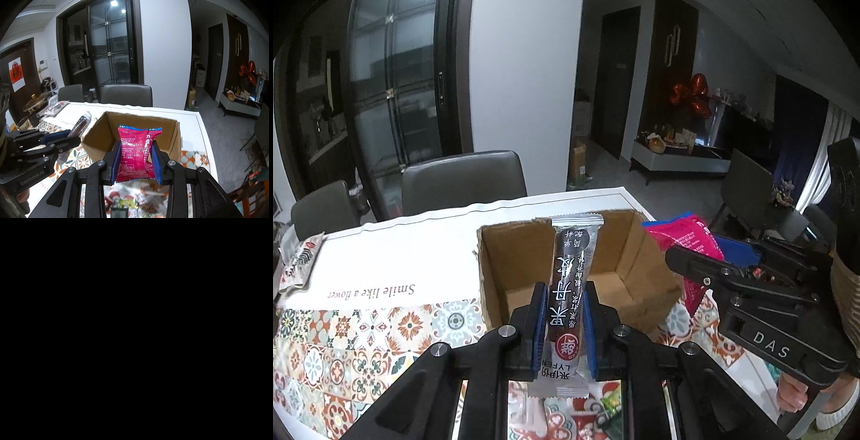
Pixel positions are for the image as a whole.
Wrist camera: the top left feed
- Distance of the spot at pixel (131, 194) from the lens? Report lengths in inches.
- Close to 9.4 inches.
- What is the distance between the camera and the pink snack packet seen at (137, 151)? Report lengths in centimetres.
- The camera is 10.5 centimetres from the pink snack packet seen at (137, 151).
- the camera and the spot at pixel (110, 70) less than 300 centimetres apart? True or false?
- True.
